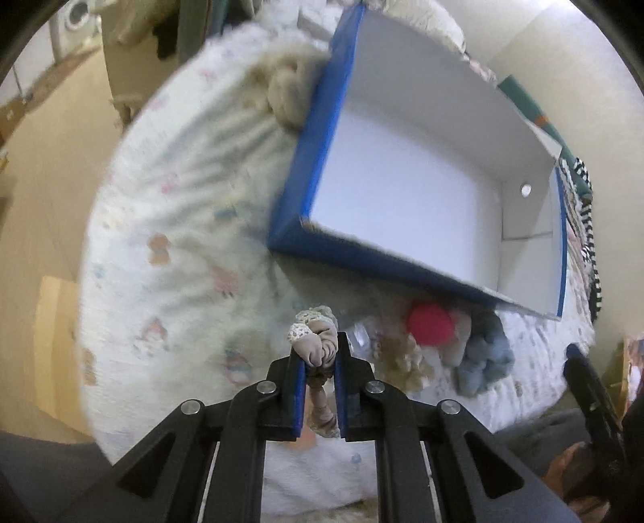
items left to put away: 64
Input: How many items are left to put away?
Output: There are 64 items left to put away.
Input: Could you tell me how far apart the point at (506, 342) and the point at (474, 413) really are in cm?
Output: 11 centimeters
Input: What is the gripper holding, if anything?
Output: It is holding a small beige fabric item with a bit of lacy trim.
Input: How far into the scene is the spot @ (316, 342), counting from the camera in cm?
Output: 10 centimeters
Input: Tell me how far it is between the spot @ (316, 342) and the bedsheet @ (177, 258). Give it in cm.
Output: 15 centimeters
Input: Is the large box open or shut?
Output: Open
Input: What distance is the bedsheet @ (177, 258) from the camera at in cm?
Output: 18 centimeters
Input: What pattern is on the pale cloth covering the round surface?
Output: Small printed cartoon-like figures
